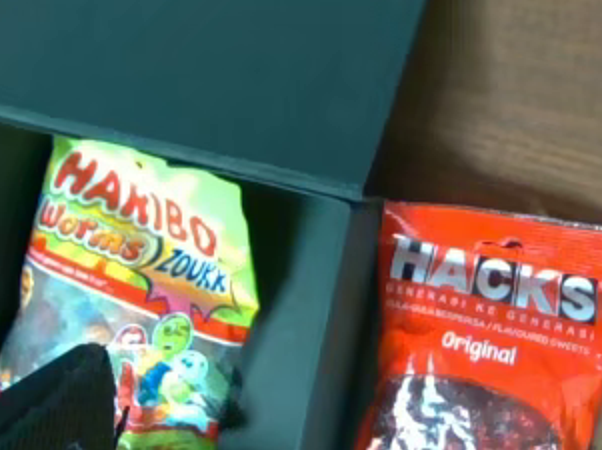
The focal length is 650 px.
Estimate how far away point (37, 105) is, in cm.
26.7
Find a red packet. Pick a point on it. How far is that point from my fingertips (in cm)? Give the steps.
Where the fingertips would meet: pixel (362, 393), depth: about 9.5 cm
Red packet: pixel (511, 289), depth: about 27.8 cm
Forward = object depth - fingertip depth = 27.8 - 9.5 = 18.3 cm
Right of the fingertips: about 6.3 cm
Down from the fingertips: about 2.2 cm
Straight-line distance = sqrt(forward^2 + right^2 + down^2) = sqrt(18.3^2 + 6.3^2 + 2.2^2) = 19.5 cm
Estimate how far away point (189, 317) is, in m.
0.300
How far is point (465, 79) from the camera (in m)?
0.308
